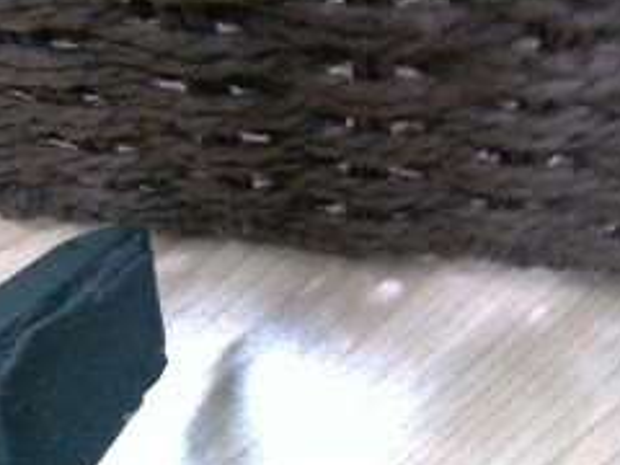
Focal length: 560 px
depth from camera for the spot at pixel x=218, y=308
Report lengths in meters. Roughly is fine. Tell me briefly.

The distance from the camera to the spot at pixel x=218, y=308 is 0.13 m.

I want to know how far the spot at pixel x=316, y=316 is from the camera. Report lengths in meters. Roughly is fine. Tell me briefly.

The distance between the lens and the spot at pixel x=316, y=316 is 0.12 m.

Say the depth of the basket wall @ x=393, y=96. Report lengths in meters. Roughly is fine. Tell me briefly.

Seen from the camera, the basket wall @ x=393, y=96 lies at a depth of 0.09 m.

